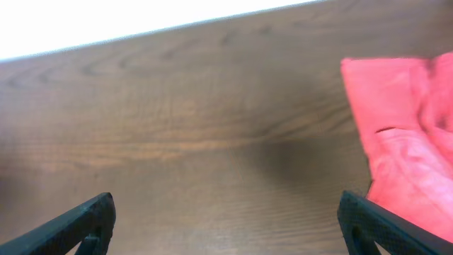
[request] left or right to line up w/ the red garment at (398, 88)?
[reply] Right, as far as I can tell.
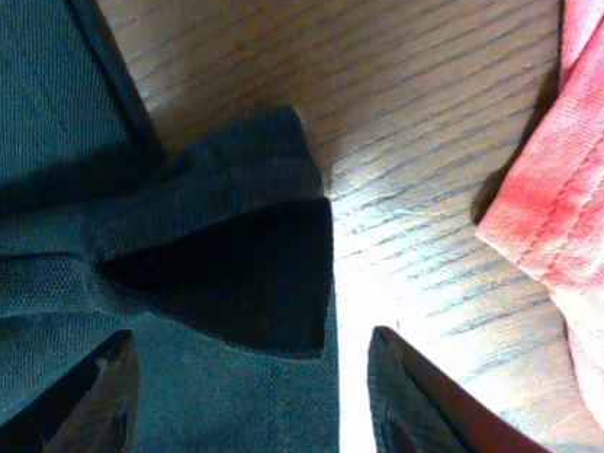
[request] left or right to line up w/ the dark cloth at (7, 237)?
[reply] Left, as far as I can tell.
